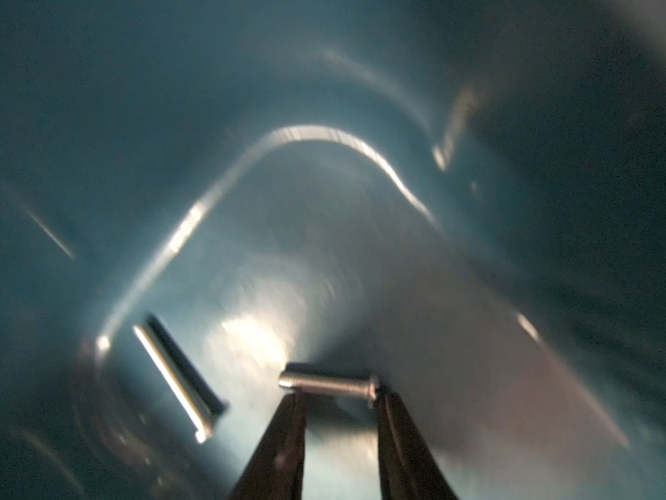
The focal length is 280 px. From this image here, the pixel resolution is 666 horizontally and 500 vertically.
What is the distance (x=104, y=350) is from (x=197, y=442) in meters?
0.05

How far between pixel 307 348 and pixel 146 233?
6.7 centimetres

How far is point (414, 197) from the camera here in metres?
0.09

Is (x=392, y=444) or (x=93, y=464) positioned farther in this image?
(x=93, y=464)

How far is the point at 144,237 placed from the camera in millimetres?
102

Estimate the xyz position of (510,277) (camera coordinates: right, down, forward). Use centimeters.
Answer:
(5.6, 0.8, 8.6)

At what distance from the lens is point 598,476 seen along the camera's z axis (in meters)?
0.09

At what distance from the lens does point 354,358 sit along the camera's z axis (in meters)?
0.10

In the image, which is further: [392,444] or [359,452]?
[359,452]

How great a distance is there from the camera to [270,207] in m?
0.09

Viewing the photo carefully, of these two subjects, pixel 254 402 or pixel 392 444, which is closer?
pixel 392 444

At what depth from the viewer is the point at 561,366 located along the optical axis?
87 mm

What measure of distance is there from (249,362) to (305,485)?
4.7 cm

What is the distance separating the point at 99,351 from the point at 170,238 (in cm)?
5.2

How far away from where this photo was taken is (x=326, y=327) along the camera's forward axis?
97mm

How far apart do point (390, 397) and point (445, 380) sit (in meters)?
0.02

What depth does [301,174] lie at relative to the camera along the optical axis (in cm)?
9.1

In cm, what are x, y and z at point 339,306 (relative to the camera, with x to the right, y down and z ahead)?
(0.2, 1.8, 9.6)

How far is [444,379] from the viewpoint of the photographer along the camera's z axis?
9.3 cm

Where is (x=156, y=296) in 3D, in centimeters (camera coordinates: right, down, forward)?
(-6.3, 1.6, 10.5)

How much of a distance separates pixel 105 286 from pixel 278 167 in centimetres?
7.6
